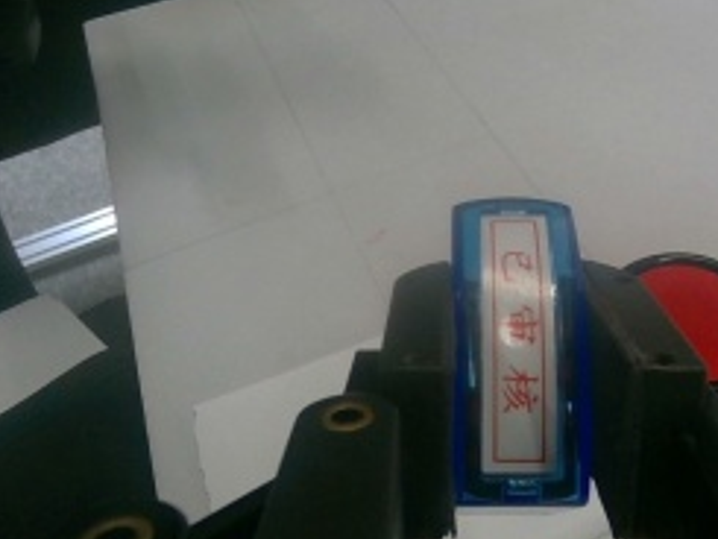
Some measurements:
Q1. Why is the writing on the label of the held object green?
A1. It isn't green; it's red.

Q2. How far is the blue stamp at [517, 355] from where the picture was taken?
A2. 9.0 centimetres

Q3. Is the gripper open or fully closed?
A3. Partly open, holding an object

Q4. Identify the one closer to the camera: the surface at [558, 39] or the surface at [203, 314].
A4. the surface at [203, 314]

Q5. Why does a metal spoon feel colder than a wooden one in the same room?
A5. Metal conducts heat away from your hand faster than wood does.

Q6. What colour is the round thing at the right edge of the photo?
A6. It is red with a dark rim.

